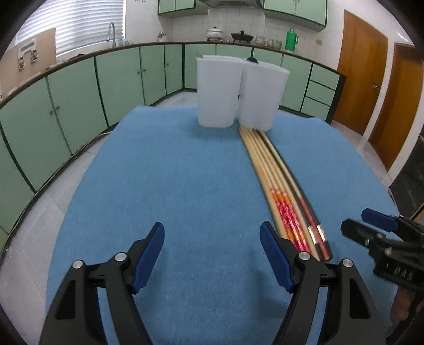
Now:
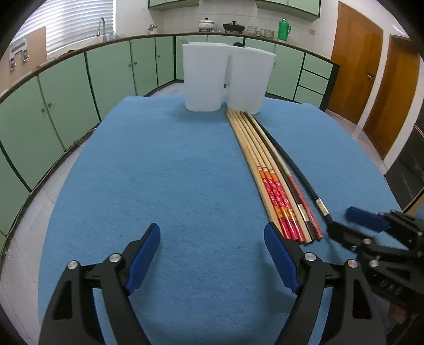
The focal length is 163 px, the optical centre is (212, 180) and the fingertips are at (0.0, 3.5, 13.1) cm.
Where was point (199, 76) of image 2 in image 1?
[212, 92]
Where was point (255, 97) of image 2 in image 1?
[268, 114]
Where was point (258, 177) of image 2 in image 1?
[271, 199]
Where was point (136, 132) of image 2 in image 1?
[148, 145]
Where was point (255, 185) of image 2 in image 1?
[268, 206]
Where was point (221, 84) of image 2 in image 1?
[234, 100]
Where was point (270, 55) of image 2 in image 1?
[284, 72]
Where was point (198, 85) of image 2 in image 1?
[212, 101]
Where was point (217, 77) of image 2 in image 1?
[230, 93]
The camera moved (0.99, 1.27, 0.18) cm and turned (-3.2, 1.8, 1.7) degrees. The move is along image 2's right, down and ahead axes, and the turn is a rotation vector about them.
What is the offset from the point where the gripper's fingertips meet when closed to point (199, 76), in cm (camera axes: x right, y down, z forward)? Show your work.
Same point in image 1: (212, 92)
Lens distortion: too large to triangulate
Estimated depth ≈ 21.5 cm
Right of the camera ≈ -2.1 cm
Down from the camera ≈ -16.0 cm
From the fingertips = (right, down, depth) − fingertips = (-2.1, -16.0, 21.5) − (0.0, 3.5, 13.1) = (-2.1, -19.5, 8.4) cm
If I closed now, would that point be between the fingertips? no
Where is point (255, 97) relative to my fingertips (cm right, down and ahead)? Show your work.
Same point in image 1: (268, 114)
Lens distortion: too large to triangulate
Estimated depth ≈ 25.2 cm
Right of the camera ≈ 7.6 cm
Down from the camera ≈ -14.5 cm
From the fingertips = (right, down, depth) − fingertips = (7.6, -14.5, 25.2) − (0.0, 3.5, 13.1) = (7.6, -18.0, 12.1) cm
If I closed now, would that point be between the fingertips? no
